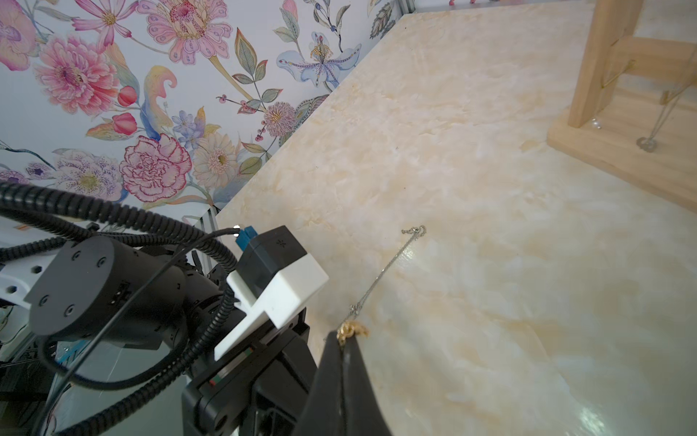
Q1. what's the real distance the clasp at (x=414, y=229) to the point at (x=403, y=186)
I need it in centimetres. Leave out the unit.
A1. 7.4

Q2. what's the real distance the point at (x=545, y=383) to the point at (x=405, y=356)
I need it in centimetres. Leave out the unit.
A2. 11.6

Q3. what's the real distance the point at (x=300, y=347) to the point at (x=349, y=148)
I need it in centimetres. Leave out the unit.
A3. 37.8

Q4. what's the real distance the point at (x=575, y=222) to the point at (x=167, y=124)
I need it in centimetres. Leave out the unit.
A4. 70.7

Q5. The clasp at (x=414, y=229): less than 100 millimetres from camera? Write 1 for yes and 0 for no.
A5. 0

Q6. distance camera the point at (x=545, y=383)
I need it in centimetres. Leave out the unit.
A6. 19.9

